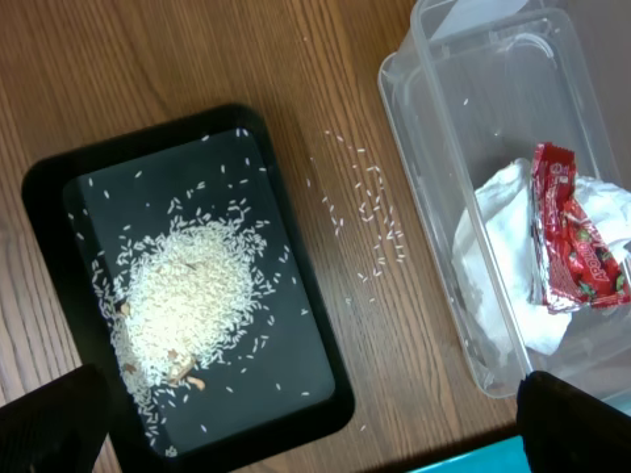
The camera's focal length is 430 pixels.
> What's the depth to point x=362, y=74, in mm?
374 mm.
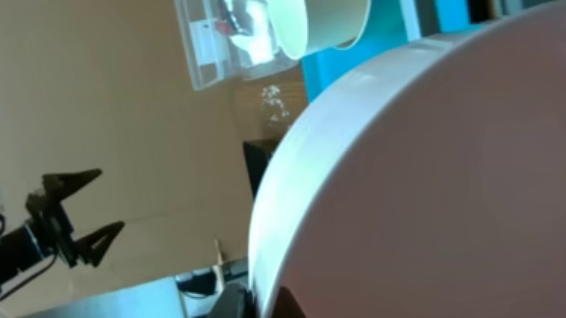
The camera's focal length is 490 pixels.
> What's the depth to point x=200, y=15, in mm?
878 mm.
